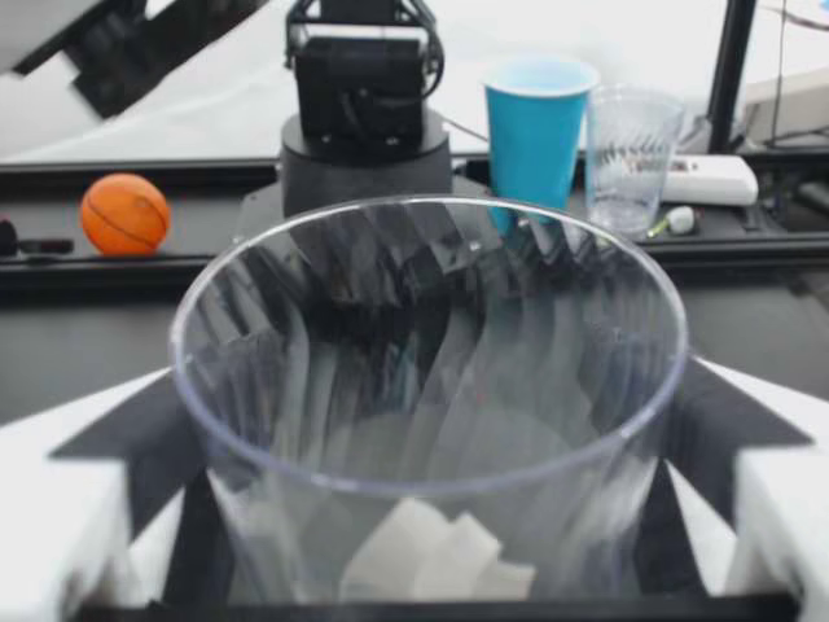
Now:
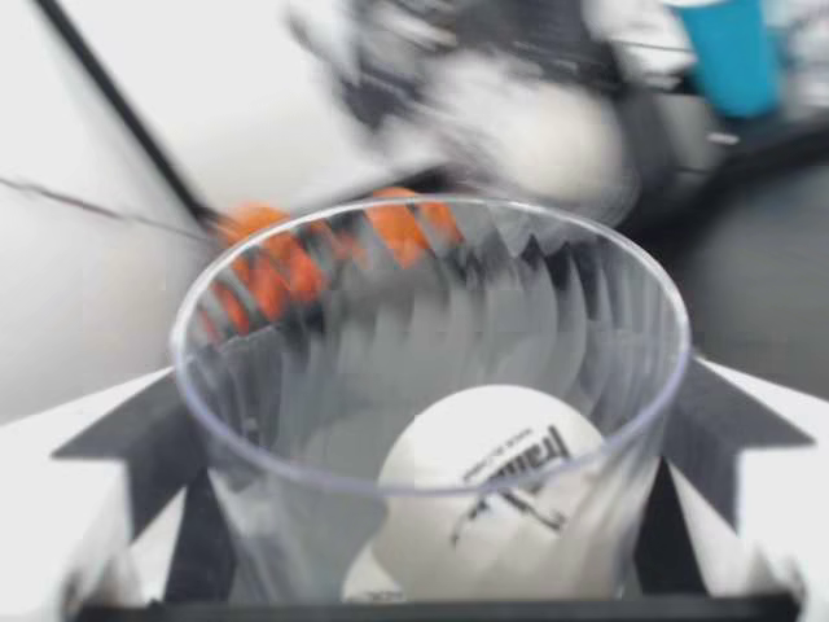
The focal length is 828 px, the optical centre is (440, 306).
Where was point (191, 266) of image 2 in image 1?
out of view
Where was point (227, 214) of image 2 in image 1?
out of view
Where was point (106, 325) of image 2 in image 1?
out of view
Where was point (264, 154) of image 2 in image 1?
out of view
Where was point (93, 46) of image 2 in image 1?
out of view
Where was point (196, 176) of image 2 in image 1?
out of view
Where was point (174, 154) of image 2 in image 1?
out of view
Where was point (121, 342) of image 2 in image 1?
out of view
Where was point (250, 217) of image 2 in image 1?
out of view
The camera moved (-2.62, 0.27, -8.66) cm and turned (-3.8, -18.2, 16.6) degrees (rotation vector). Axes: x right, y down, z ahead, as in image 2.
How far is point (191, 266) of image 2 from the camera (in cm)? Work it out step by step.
In image 1: out of view, so can't triangulate
Depth ≈ 87.8 cm
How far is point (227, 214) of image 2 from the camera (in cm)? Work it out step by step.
In image 1: out of view, so can't triangulate
Depth ≈ 91.4 cm
